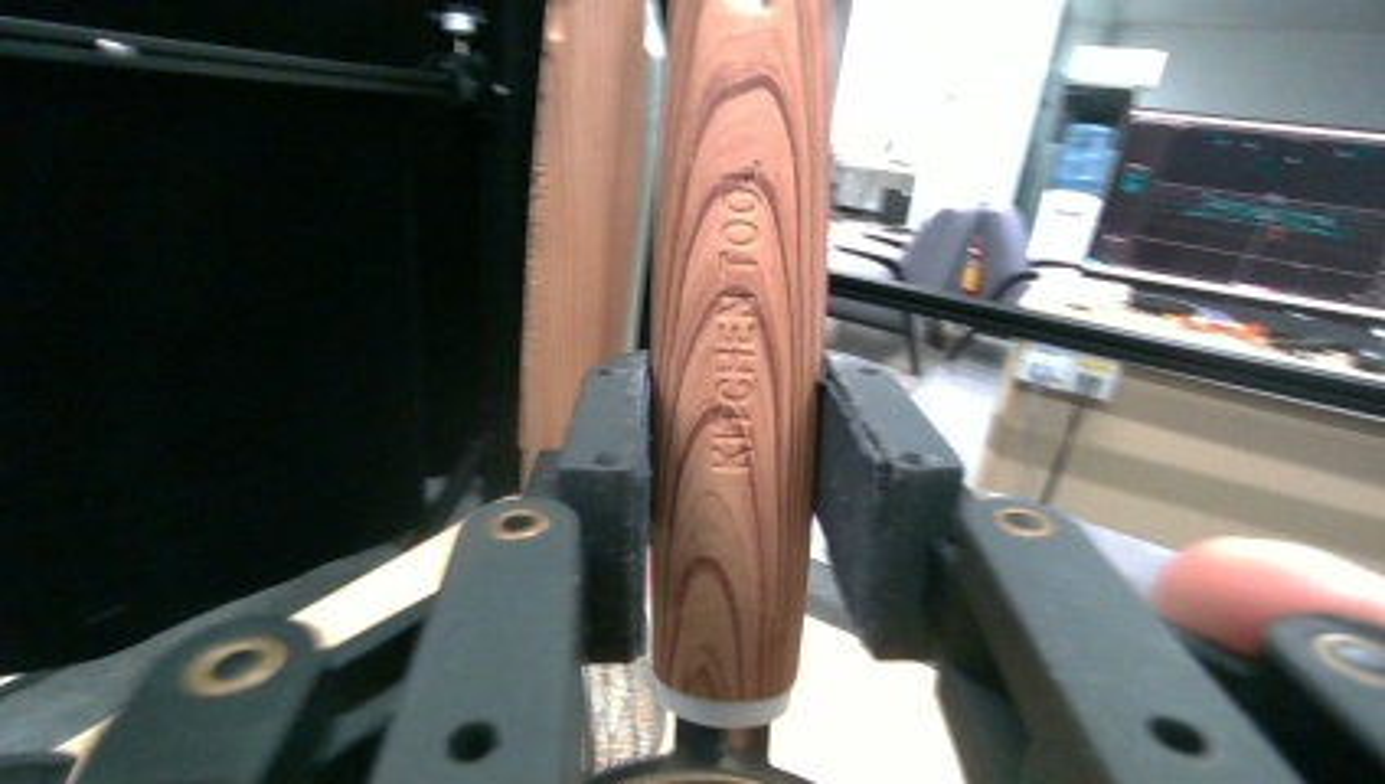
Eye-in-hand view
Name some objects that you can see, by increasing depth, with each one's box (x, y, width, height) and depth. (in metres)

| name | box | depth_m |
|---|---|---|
| computer monitor | [1091, 108, 294, 202] | 1.431 |
| office chair | [826, 206, 209, 170] | 3.085 |

